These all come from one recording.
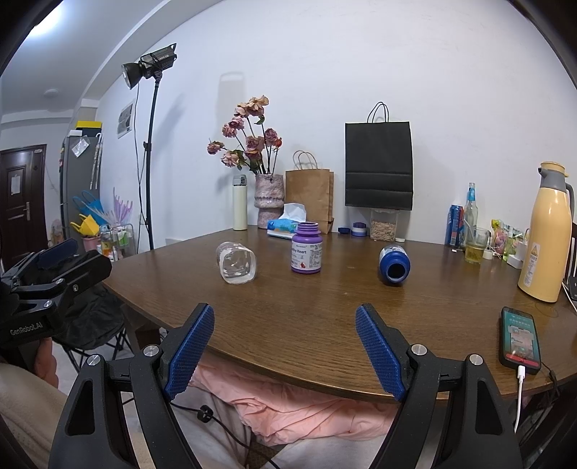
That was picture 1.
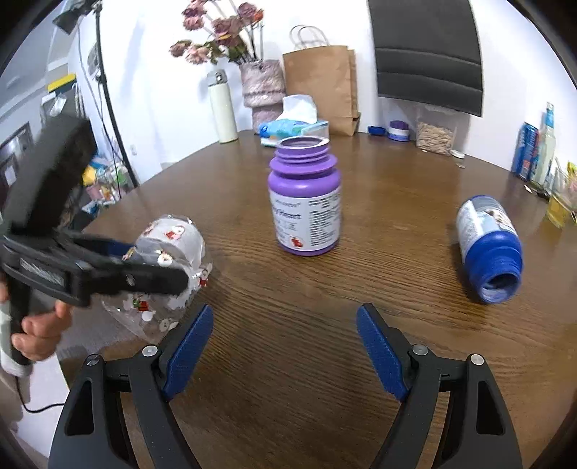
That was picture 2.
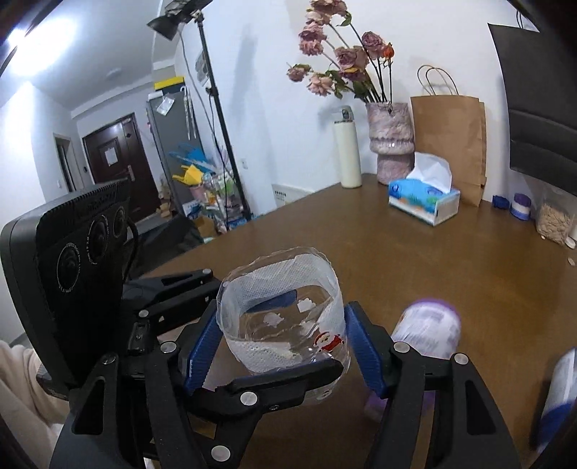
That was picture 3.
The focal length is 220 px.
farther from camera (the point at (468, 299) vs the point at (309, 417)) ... point at (468, 299)
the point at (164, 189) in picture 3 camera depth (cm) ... 354.5
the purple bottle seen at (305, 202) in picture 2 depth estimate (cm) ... 16.9
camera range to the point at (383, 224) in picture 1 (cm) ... 77.2
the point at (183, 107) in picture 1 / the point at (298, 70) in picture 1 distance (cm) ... 83.4
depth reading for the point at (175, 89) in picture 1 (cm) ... 118.5
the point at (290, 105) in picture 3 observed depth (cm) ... 91.0
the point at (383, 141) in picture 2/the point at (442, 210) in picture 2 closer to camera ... point at (442, 210) in picture 2
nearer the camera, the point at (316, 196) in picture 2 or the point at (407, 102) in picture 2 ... point at (316, 196) in picture 2
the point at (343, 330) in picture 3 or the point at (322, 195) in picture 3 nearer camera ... point at (343, 330) in picture 3
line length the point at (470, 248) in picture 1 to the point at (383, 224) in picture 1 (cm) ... 34.6
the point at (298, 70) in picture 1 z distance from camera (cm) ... 84.5
